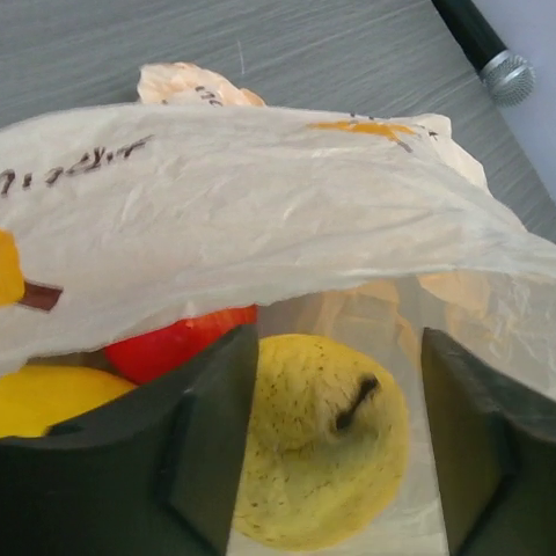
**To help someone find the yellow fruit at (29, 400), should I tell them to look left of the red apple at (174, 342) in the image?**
yes

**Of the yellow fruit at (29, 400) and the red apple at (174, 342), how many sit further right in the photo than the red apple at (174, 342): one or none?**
none

